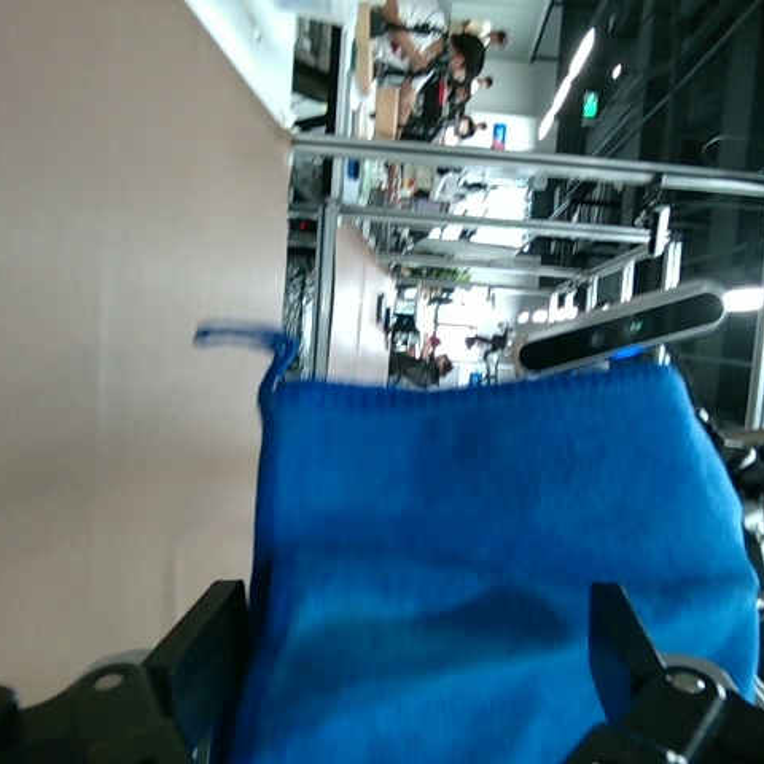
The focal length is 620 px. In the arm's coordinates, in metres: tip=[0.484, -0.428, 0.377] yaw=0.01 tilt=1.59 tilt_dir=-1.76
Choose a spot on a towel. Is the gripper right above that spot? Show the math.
Towel: at (484, 557)
Spot straight below the gripper: (418, 622)
Offset right in the image ~ 0.018 m
Offset up in the image ~ -0.005 m, ignoring height (the point only appears above the landing spot because of the viewpoint)
Image right, in the arm's axes = (cos(yaw), sin(yaw)) = (cos(0.01), sin(0.01)) = (1.000, 0.010)
Image up, in the arm's axes = (-sin(yaw), cos(yaw)) = (-0.010, 1.000)
Move = offset right * image right + offset up * image up = 0.018 * (1.000, 0.010) + (-0.005) * (-0.010, 1.000) = (0.018, -0.005) m
Goal = tip + move = (0.484, -0.428) + (0.018, -0.005) = (0.502, -0.433) m
Distance to move = sqrt(0.018**2 + (-0.005)**2) = 0.019 m
Lined up (within 0.02 m)? 0.019 < 0.02, so yes
